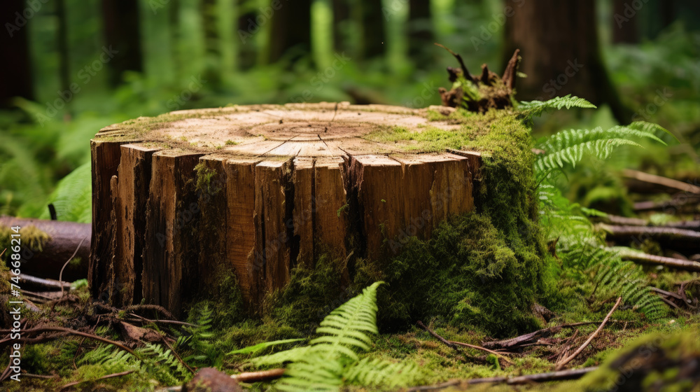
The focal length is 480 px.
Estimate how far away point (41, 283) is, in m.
3.164
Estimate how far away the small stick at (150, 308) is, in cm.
250.4
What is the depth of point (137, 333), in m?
2.385
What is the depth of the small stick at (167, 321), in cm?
245.1
